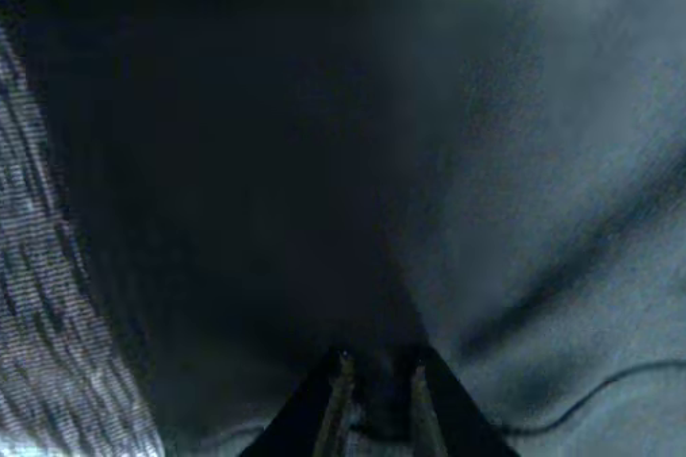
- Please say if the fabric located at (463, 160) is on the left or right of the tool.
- Right.
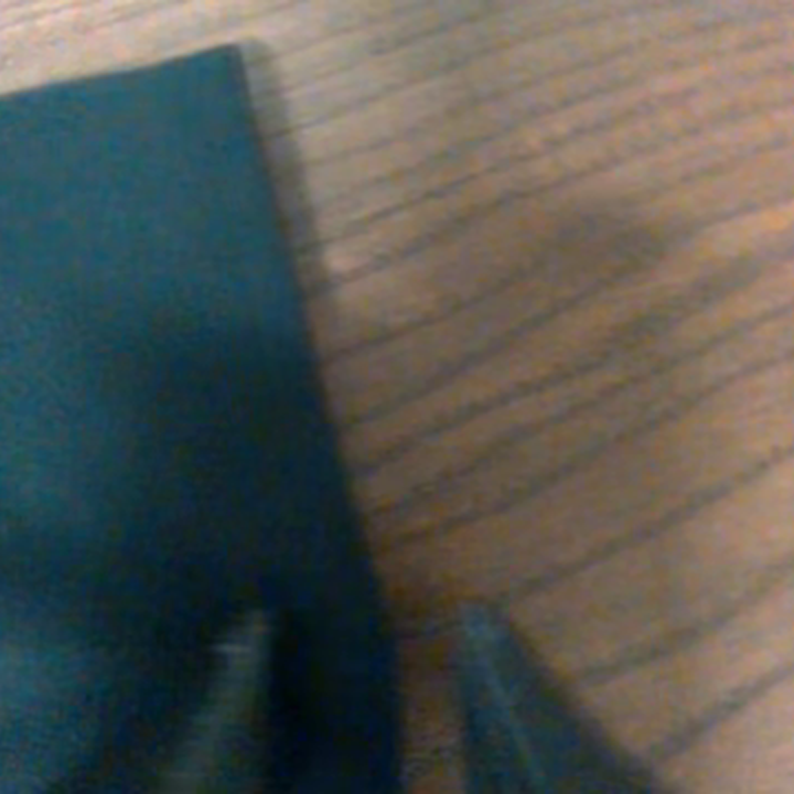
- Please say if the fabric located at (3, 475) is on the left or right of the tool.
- Left.
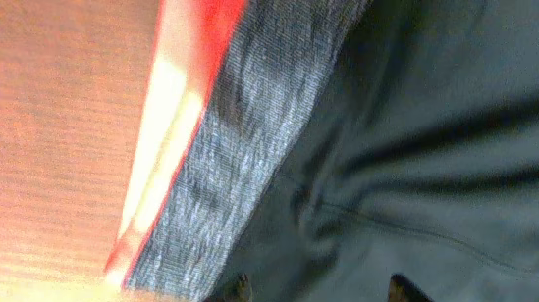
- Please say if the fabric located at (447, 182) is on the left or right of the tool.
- Right.
